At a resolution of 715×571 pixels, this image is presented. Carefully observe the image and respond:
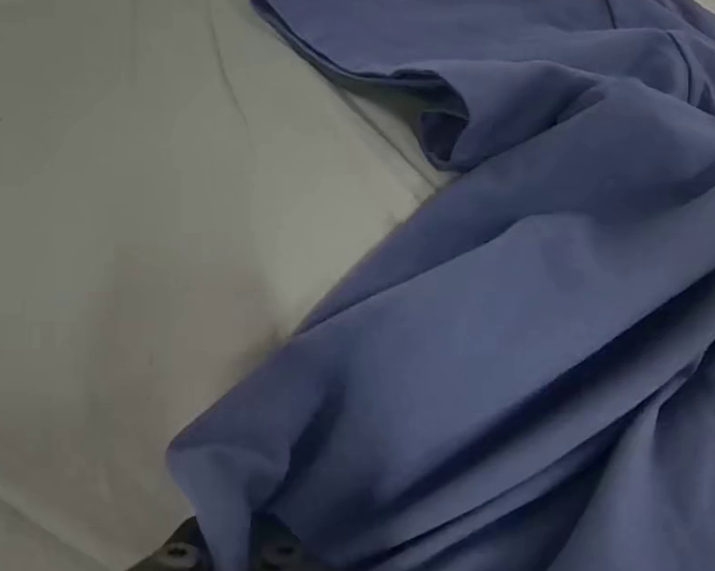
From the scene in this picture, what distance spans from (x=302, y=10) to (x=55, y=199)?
139 millimetres

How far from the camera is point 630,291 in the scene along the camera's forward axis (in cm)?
14.9

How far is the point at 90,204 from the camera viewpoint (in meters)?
0.152

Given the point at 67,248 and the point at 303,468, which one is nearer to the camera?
the point at 303,468

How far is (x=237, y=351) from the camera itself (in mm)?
141

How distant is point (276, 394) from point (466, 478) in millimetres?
55

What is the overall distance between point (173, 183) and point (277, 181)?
35 millimetres

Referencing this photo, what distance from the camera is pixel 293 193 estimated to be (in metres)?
0.171

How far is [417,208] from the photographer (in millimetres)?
177

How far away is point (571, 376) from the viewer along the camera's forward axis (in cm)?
14.4

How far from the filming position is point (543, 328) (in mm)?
144

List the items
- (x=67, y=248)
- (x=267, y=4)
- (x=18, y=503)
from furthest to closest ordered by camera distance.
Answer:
(x=267, y=4)
(x=67, y=248)
(x=18, y=503)

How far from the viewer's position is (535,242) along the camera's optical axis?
0.156 meters

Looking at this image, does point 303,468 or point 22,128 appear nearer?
point 303,468

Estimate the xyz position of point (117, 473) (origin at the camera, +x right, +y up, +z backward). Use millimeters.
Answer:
(-59, -49, -117)

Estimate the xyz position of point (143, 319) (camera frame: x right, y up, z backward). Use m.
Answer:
(-0.060, -0.010, -0.138)

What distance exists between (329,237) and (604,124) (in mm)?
104

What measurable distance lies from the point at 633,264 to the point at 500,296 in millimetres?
48

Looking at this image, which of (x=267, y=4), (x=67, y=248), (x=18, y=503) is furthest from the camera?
(x=267, y=4)

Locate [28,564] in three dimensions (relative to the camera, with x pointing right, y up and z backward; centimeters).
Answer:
(-7.8, -7.1, -9.9)

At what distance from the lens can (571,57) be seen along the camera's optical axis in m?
0.219

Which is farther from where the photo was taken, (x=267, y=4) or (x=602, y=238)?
(x=267, y=4)

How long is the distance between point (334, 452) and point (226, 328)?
47 millimetres
